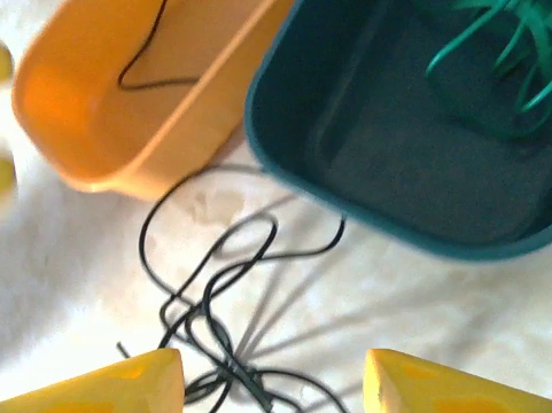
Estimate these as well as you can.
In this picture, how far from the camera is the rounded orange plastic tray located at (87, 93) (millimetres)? ~354 mm
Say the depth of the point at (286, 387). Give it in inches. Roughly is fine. ~10 in
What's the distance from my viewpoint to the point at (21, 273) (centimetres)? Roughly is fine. ~36 cm
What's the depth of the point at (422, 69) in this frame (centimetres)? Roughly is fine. ~27 cm
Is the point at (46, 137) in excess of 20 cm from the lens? yep
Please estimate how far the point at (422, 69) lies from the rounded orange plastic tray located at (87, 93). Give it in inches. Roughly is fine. ~10 in
